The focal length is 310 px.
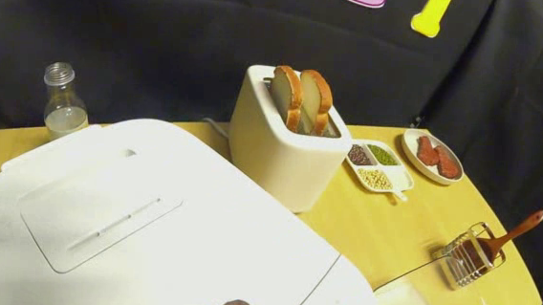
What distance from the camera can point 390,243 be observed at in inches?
19.76

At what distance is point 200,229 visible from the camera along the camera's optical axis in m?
0.201

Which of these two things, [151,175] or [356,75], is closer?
[151,175]

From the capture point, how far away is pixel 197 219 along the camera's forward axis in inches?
8.17

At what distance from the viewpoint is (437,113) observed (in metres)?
0.806

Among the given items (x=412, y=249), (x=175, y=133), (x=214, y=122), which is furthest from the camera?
(x=214, y=122)

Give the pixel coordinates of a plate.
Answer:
[434, 157]

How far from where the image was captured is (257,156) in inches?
16.82

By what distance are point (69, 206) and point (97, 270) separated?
0.060 meters

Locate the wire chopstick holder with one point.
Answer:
[469, 256]

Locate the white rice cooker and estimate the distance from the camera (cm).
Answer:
[142, 235], 18.2 cm

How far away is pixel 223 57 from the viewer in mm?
555

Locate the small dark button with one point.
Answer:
(235, 303)

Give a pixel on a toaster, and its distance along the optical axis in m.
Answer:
(287, 140), 0.373 m

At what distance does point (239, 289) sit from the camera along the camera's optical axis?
17.5cm

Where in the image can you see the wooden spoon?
(515, 229)

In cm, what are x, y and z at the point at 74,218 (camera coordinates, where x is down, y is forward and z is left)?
(5.0, 17.2, 13.4)

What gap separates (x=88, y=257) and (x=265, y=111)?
301mm

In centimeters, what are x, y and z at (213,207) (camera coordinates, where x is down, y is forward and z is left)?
(4.7, 22.1, 4.3)

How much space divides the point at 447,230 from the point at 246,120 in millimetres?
508

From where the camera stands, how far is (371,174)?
2.044 ft

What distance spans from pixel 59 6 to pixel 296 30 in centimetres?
43.0

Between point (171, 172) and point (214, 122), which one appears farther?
point (214, 122)
